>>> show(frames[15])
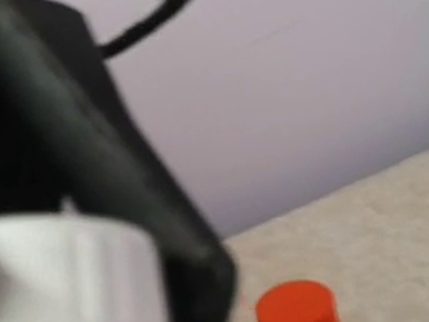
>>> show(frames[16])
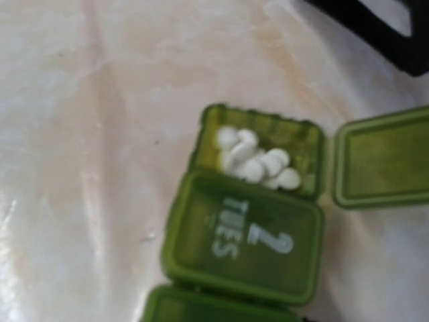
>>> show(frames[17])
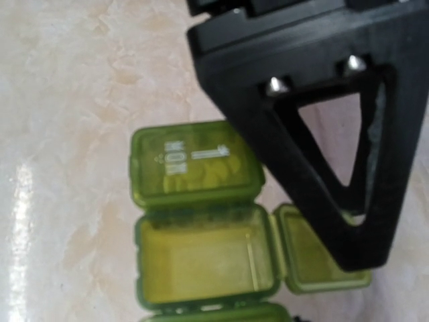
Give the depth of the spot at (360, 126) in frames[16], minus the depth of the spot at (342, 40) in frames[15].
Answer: -0.761 m
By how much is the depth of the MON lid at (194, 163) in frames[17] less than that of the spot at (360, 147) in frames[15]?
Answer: 0.813 m
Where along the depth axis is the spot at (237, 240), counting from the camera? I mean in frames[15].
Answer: About 0.801 m
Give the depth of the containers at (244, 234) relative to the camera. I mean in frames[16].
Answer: About 0.084 m
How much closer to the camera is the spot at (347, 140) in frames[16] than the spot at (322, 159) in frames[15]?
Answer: 0.786 m
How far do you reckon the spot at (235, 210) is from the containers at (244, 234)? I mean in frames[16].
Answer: About 0.007 m
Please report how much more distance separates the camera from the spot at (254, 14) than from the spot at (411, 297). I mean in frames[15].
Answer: About 0.160 m
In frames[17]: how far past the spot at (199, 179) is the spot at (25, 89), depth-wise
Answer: About 0.147 m
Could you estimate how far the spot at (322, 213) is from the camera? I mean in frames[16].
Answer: About 0.090 m
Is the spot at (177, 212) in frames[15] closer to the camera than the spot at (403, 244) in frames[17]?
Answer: Yes
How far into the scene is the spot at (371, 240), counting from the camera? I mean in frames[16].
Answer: About 0.112 m
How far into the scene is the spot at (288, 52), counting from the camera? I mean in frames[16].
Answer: About 0.147 m
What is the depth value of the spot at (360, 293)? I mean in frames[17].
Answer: About 0.212 m
